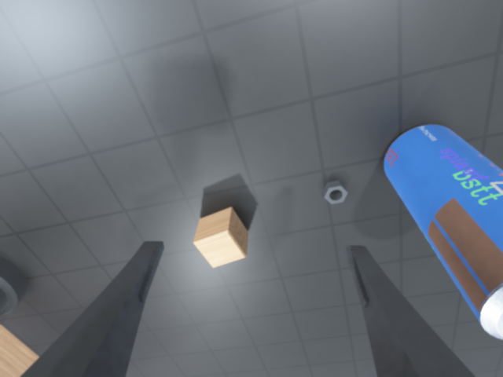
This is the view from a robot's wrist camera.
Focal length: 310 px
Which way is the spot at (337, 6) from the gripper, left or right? right
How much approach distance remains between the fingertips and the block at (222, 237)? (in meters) 0.084 meters
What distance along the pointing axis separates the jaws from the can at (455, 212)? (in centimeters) 2.7 centimeters
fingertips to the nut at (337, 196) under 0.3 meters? yep
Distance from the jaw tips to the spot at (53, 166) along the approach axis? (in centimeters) 11.9 centimeters
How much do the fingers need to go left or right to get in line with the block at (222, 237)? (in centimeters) 2.6 centimeters left
